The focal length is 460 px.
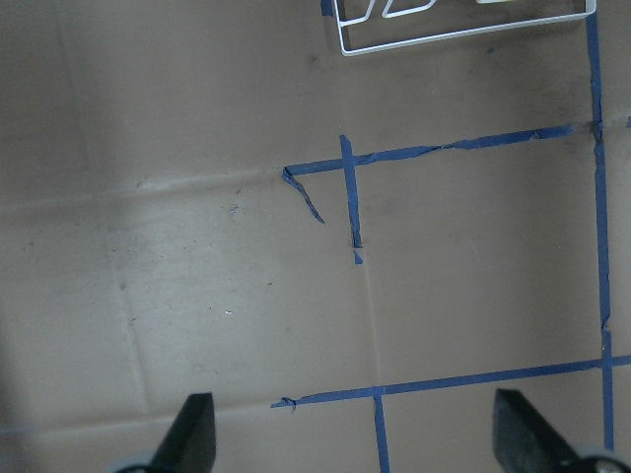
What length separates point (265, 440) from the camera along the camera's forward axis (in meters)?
0.497

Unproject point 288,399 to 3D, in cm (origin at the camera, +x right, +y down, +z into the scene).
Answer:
(-3.1, 17.4, 48.8)

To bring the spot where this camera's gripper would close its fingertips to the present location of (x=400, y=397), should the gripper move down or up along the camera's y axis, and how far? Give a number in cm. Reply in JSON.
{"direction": "down", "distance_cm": 11.3}

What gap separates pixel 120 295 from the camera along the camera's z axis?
47.2 centimetres

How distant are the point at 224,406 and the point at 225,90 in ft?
1.070

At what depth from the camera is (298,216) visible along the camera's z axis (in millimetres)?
455

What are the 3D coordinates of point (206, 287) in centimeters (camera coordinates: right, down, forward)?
(-11.3, 5.2, 46.9)

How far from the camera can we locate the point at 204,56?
0.431 meters

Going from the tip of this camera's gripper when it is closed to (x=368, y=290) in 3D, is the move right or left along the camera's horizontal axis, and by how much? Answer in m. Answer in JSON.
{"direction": "right", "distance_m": 0.040}

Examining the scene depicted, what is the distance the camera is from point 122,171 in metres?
0.451

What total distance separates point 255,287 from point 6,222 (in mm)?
260

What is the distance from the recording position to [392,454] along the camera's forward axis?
19.54 inches

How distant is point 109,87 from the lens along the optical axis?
437mm

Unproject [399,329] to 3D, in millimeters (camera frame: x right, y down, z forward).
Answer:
(85, 96, 472)

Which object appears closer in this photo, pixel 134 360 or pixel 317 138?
pixel 317 138

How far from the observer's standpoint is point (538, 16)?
0.418 metres

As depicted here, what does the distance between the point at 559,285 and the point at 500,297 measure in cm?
6.0

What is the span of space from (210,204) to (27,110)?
0.198 m

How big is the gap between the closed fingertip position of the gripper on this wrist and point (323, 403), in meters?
0.349

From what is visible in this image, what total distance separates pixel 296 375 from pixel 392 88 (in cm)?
30.6

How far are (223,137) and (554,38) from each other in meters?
0.323

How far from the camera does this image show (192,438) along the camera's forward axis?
0.122 m

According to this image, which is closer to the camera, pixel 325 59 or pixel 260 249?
pixel 325 59

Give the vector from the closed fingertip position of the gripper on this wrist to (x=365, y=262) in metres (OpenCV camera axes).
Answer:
(0.036, -0.031, 0.301)

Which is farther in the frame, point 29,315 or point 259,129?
point 29,315
